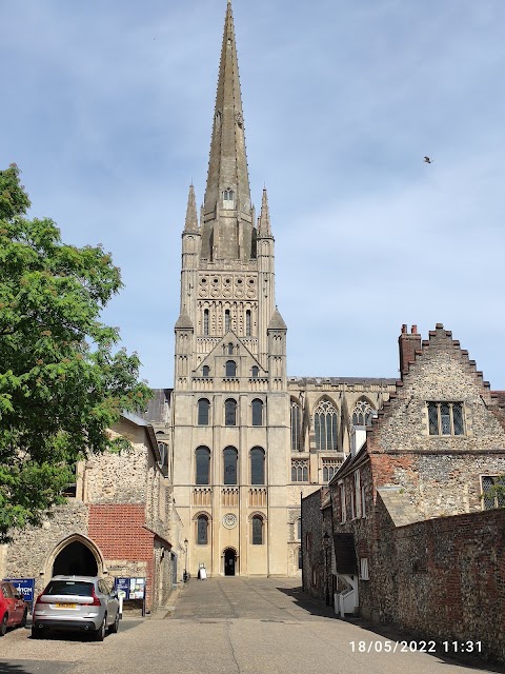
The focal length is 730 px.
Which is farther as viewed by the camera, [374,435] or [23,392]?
[374,435]

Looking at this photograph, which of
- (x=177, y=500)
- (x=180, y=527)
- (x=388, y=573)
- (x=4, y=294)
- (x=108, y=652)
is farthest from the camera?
(x=177, y=500)

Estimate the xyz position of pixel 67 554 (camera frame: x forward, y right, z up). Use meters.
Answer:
(32.72, -8.22, -9.68)

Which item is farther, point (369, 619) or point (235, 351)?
point (235, 351)

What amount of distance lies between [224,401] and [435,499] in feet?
150

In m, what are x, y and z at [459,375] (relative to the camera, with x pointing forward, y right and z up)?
(24.36, 6.86, -1.27)

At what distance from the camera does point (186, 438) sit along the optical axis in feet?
217

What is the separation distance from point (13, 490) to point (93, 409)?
11.5ft

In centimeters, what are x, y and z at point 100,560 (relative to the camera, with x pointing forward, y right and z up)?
(2361, -489, -719)

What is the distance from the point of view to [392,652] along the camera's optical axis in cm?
1552

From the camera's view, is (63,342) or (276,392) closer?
(63,342)

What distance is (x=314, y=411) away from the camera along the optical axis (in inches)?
3066

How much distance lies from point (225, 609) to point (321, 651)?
1377 centimetres

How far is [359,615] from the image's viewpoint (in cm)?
2439

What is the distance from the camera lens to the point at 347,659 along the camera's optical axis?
45.4ft

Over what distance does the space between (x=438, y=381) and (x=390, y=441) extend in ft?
8.91

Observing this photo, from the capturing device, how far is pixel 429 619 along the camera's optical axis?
676 inches

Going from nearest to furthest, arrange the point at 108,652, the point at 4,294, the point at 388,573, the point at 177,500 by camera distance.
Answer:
the point at 4,294 < the point at 108,652 < the point at 388,573 < the point at 177,500

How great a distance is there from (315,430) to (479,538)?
63.4m

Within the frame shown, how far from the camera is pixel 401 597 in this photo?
19594mm

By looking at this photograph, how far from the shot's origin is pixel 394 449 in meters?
23.2

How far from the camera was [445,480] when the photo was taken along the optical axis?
75.5 ft

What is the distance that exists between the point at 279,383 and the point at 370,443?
45293 millimetres
